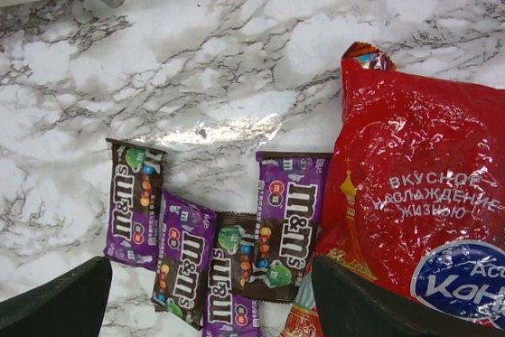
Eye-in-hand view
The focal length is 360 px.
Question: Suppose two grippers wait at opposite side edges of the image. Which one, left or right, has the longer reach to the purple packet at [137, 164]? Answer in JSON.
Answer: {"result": "right"}

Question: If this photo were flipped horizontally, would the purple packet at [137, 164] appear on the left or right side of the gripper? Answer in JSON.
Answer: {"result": "right"}

